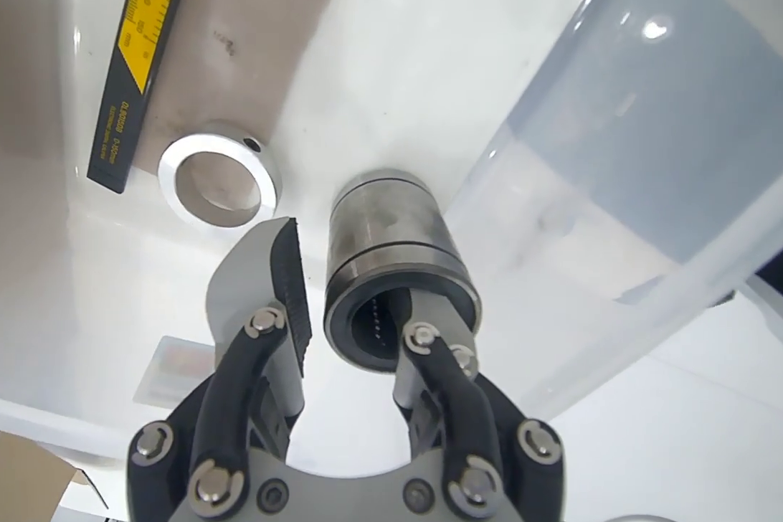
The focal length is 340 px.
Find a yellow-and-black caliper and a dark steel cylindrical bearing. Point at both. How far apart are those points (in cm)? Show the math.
Yellow-and-black caliper: at (145, 36), depth: about 11.5 cm
Dark steel cylindrical bearing: at (391, 245), depth: about 11.3 cm
Offset across the image: about 11.3 cm
Depth offset = 11.5 - 11.3 = 0.2 cm
Straight-line distance = sqrt(offset across the image^2 + depth offset^2) = sqrt(11.3^2 + 0.2^2) = 11.3 cm
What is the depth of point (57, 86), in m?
0.131
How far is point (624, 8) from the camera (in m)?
0.111
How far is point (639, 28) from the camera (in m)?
0.116
